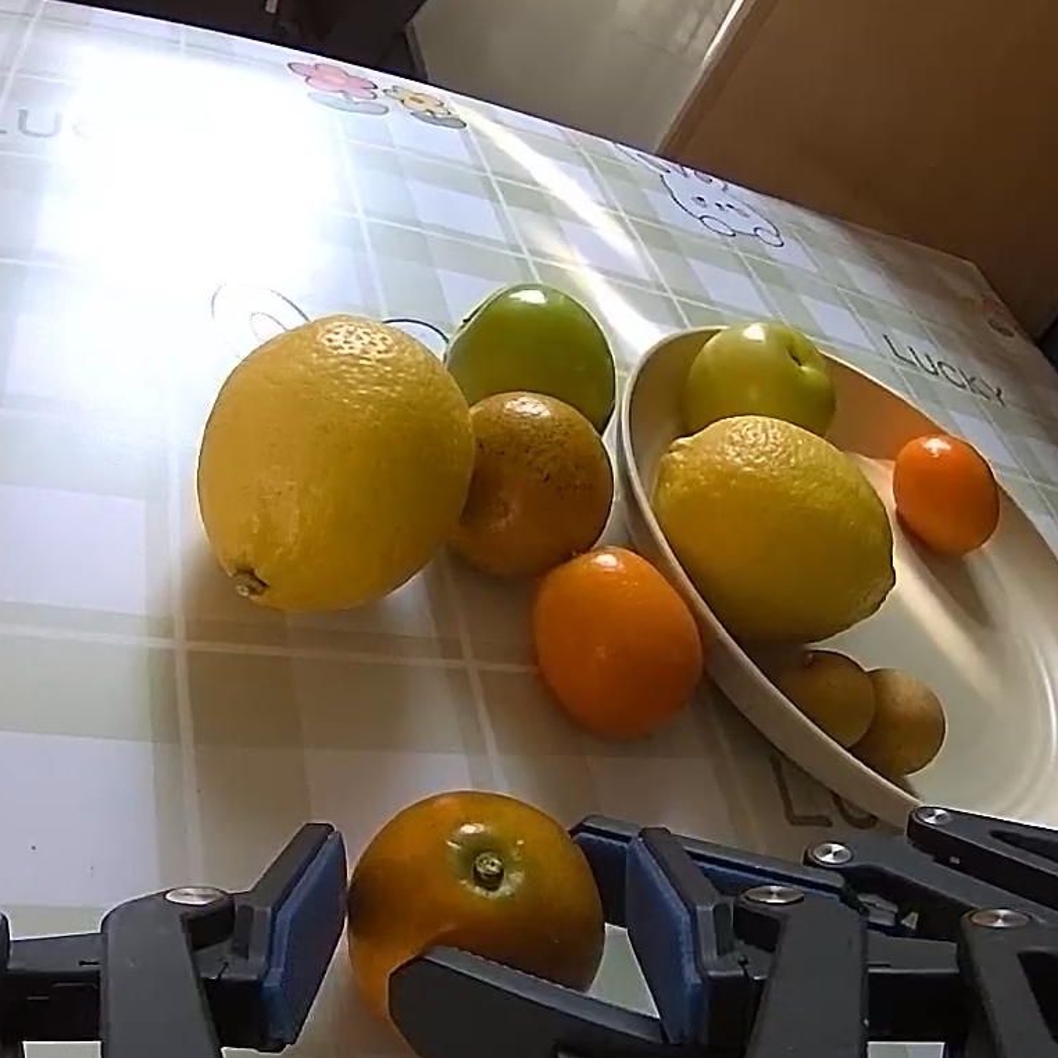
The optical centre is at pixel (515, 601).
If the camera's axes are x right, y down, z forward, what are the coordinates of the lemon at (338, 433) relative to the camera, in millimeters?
(-26, -31, 184)

